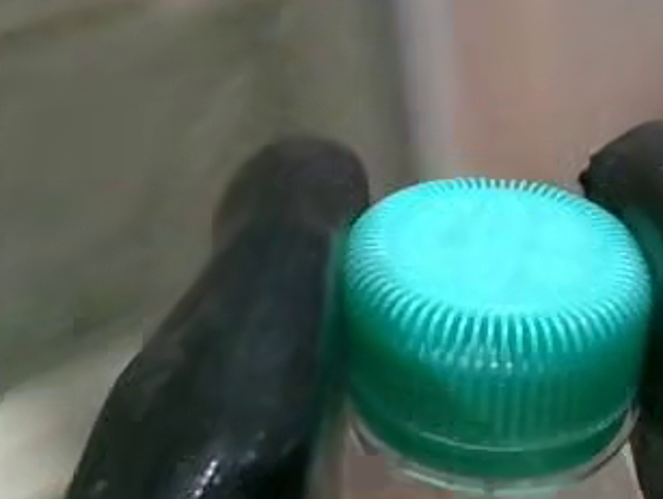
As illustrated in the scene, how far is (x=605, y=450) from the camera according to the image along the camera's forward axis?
81 millimetres

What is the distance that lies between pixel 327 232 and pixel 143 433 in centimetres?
2.6

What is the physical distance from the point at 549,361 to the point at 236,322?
0.03 m

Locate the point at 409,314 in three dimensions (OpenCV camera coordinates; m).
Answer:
(0.007, 0.005, 0.076)

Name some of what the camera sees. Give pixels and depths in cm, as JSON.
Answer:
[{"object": "teal cap", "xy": [495, 322], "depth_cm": 7.4}]

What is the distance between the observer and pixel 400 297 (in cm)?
7.8

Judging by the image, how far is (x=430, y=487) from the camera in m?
0.08

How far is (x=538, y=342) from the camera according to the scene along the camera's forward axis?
0.239 ft

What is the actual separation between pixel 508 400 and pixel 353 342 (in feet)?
0.05

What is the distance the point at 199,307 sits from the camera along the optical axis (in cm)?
7.1

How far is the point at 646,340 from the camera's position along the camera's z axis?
8.0 cm

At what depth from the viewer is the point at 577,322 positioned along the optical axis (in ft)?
0.24

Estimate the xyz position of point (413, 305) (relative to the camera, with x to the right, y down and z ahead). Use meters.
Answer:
(0.007, 0.005, 0.076)

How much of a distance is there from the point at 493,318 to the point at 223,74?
444mm

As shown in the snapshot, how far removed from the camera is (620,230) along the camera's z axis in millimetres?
84
